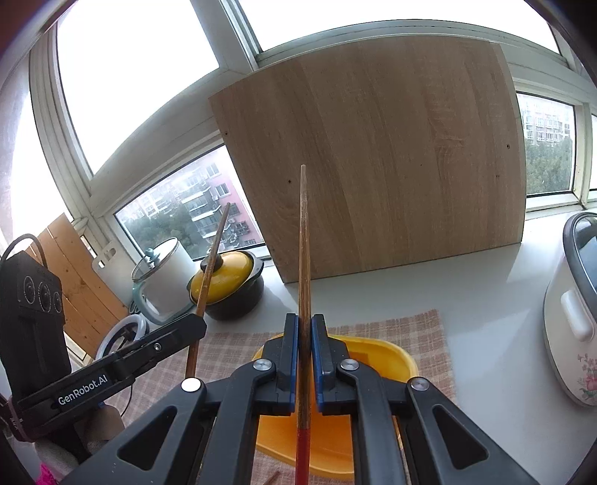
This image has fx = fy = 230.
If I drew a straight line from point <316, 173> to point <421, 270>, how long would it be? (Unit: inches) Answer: 10.3 inches
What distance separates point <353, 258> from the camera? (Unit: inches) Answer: 17.1 inches
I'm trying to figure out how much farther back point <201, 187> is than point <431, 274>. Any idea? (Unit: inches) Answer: 6.6 inches
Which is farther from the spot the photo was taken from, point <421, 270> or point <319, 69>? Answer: Point <421, 270>
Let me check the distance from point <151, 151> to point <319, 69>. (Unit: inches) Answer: 16.1 inches
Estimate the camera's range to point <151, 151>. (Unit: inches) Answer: 16.2 inches
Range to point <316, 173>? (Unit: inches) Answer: 14.2 inches
